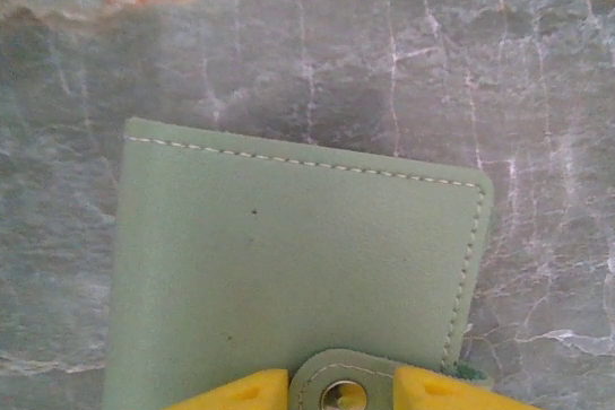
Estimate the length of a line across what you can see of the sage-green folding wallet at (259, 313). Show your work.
Real span ~ 7.1 cm
Opposite edges: (112, 291), (460, 344)
Apparent span = sqrt((460 - 112)**2 + (344 - 291)**2) = 352 px
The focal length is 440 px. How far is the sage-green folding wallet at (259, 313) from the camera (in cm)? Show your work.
Depth = focal length * real span / apparent span = 440 * 7.1 / 352 = 8.9 cm
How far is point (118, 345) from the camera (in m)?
0.088
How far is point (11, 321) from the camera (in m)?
0.102
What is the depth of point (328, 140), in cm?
9.8
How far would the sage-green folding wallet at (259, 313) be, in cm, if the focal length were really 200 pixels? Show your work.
Depth = focal length * real span / apparent span = 200 * 7.1 / 352 = 4.0 cm
